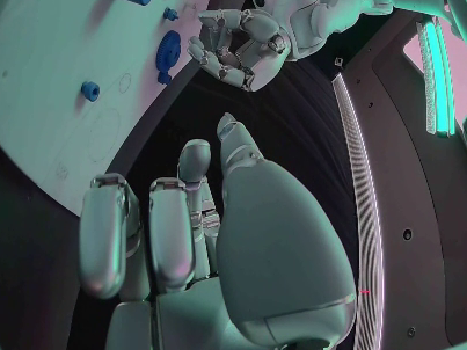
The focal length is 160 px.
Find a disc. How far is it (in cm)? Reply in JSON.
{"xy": [168, 51], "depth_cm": 19.7}
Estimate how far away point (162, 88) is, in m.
0.27
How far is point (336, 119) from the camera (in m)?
1.75
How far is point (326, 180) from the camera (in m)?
1.11
